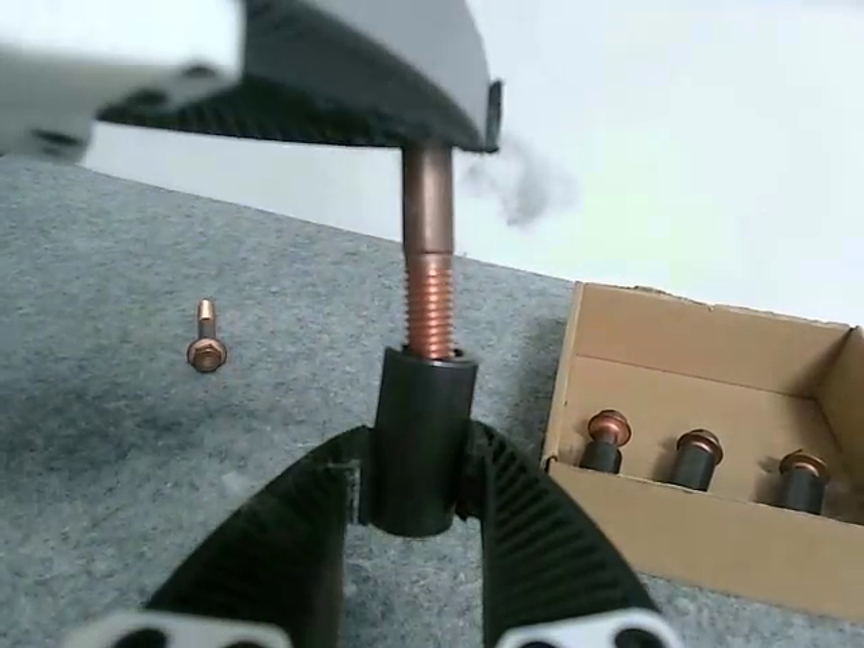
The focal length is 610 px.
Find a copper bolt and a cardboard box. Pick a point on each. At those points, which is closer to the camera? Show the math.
Copper bolt: pixel (427, 165), depth ~ 11.5 cm
Cardboard box: pixel (770, 381), depth ~ 35.4 cm
Depths: 11.5 < 35.4
Closer: copper bolt
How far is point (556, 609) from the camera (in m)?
0.081
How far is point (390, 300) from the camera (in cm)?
42.8
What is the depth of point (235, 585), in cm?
8.1
